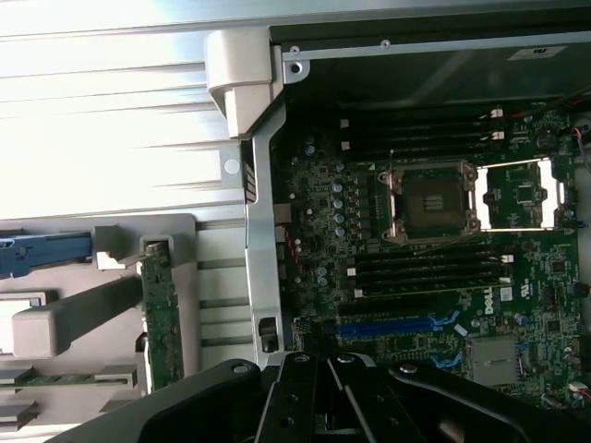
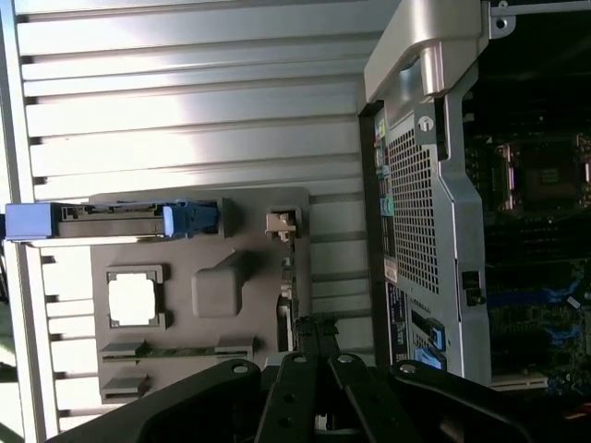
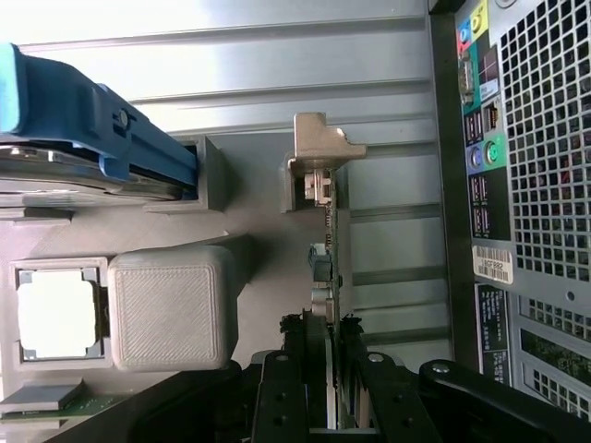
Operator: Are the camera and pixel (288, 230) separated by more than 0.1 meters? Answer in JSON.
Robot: {"answer": true}
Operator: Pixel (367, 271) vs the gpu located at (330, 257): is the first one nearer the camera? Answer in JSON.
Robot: {"answer": false}
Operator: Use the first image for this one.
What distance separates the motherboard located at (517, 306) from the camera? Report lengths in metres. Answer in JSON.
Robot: {"answer_m": 0.354}
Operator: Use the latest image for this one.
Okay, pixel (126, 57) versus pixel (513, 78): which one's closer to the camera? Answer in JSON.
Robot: {"answer": "pixel (513, 78)"}
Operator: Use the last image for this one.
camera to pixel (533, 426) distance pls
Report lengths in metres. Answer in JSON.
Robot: {"answer_m": 0.076}
